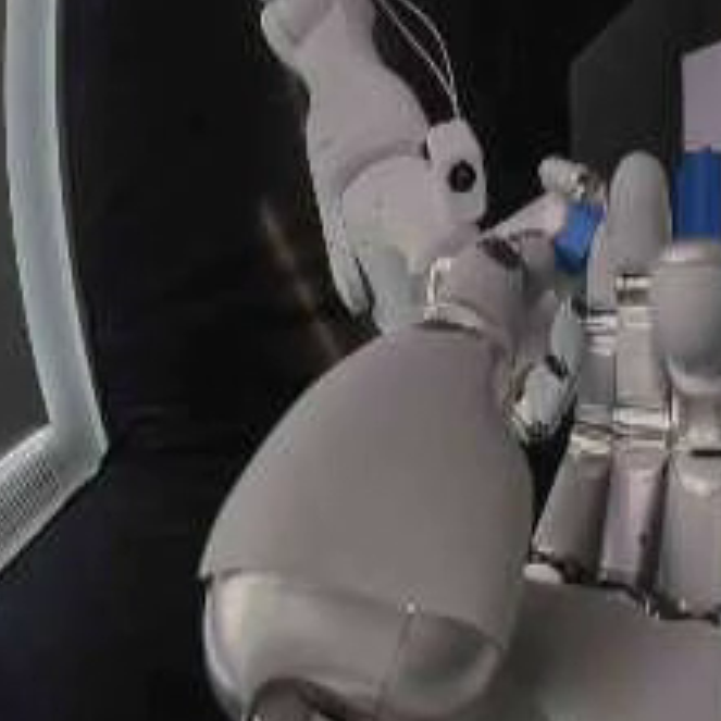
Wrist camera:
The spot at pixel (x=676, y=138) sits 11.0 in from the camera.
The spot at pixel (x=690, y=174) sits 8.6 in from the camera.
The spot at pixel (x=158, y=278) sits 65.2 in from the camera.
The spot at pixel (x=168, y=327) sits 67.8 in from the camera.
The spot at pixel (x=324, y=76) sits 16.6 in from the camera.
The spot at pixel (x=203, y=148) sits 57.1 in from the camera.
